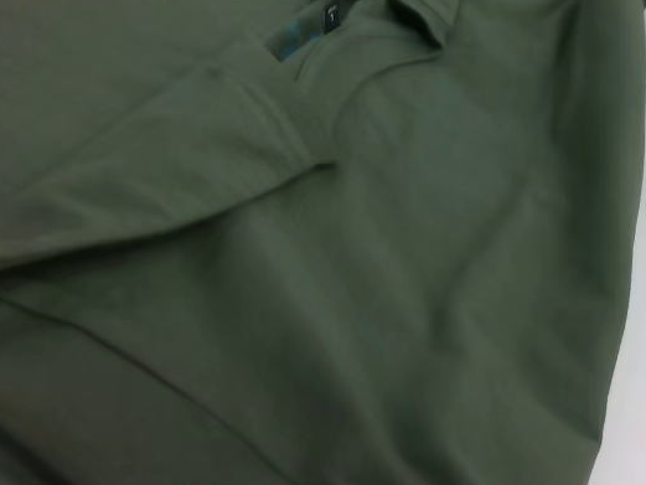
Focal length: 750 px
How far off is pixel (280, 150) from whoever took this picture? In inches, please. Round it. 12
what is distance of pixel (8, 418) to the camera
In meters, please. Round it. 0.20
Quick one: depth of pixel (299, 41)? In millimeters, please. 388
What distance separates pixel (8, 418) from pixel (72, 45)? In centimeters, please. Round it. 19
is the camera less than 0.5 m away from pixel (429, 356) yes
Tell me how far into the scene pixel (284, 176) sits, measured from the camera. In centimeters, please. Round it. 30
